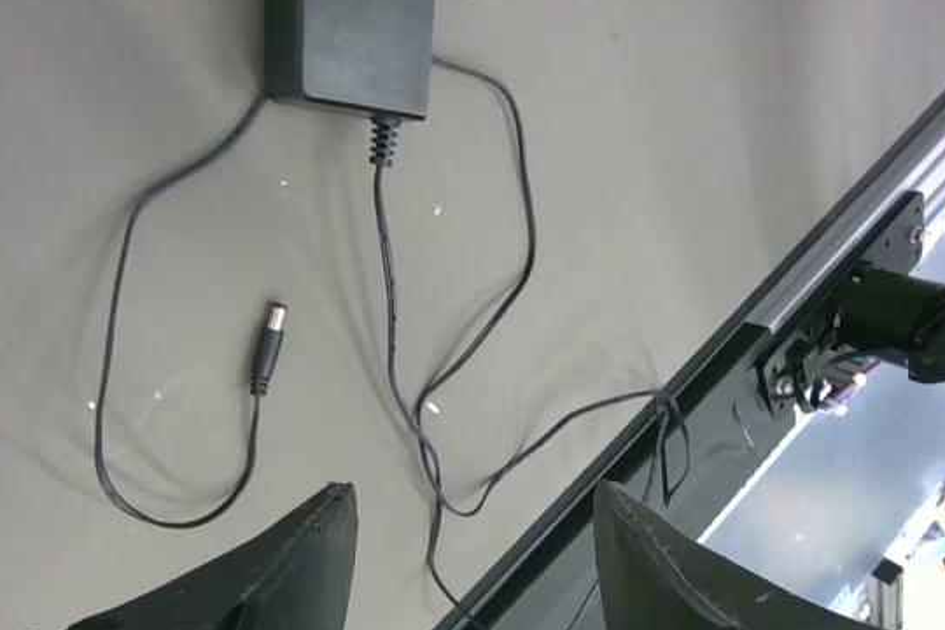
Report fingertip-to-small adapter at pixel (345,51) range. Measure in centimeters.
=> 14.1 centimetres
